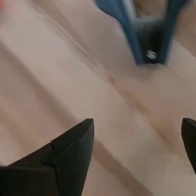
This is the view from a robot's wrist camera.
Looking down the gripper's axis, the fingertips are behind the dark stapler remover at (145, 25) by 10 mm.
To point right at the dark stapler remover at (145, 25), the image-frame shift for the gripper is up.
